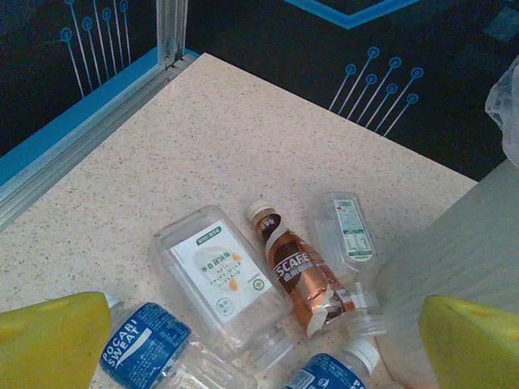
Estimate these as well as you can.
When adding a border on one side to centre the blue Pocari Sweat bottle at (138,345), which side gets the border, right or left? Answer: Left
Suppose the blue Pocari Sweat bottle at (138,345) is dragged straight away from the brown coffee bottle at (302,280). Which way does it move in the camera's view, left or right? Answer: Left
